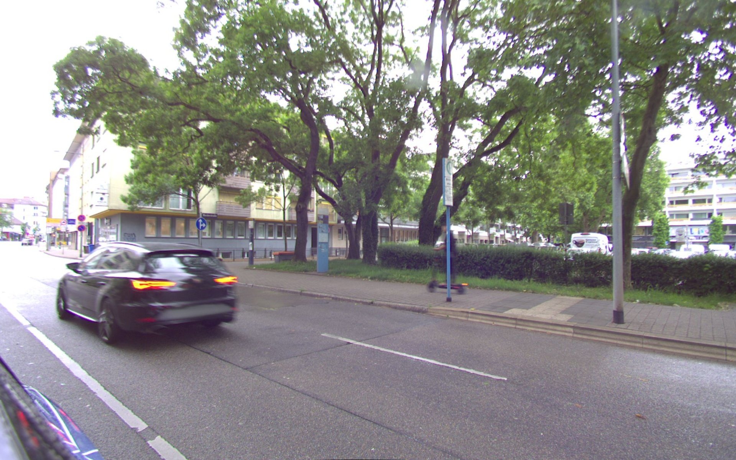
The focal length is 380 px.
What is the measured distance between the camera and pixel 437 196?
21.0 metres

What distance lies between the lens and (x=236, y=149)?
21.5m

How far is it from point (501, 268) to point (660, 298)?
17.3 ft

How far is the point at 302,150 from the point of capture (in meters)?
23.3

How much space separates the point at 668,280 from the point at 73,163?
3063 inches

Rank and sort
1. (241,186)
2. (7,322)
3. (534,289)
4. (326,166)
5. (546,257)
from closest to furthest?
(7,322), (534,289), (546,257), (326,166), (241,186)

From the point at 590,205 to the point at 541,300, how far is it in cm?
4048

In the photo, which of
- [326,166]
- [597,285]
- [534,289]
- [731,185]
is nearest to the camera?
[534,289]

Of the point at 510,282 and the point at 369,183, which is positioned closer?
the point at 510,282

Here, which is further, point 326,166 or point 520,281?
point 326,166

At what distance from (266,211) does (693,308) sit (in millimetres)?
38589

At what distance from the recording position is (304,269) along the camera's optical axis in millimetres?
17392

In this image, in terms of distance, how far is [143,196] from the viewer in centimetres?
2477

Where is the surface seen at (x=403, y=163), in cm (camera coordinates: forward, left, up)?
(2393, -254, 394)

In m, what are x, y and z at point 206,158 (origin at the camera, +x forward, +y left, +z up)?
(25.05, 10.17, 4.48)

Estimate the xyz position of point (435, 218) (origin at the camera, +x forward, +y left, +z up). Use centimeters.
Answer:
(2156, -413, 58)

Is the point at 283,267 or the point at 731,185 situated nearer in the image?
the point at 283,267

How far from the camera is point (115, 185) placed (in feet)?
101

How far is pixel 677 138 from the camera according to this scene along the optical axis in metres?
15.8

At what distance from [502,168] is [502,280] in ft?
30.1

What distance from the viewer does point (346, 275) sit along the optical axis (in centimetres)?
1537

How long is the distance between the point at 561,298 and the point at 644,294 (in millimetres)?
2246

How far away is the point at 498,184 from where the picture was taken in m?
21.5
